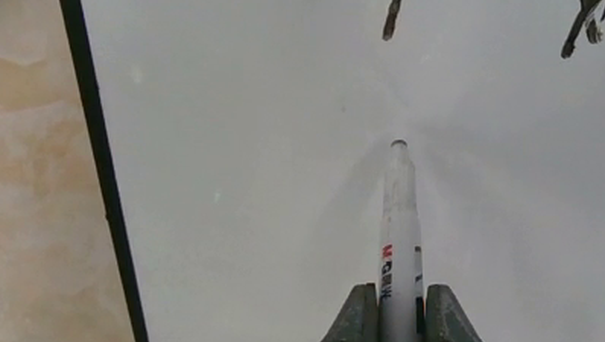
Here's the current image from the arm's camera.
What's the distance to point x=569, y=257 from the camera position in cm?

20.3 cm

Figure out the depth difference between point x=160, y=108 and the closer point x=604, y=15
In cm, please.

5.3 cm

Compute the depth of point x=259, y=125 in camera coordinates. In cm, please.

20.4 cm

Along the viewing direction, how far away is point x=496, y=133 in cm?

18.4 cm

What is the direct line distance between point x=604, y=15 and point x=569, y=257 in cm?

8.2 cm

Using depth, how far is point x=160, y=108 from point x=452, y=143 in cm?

8.9 cm

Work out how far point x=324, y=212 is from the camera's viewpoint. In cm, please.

21.7 cm

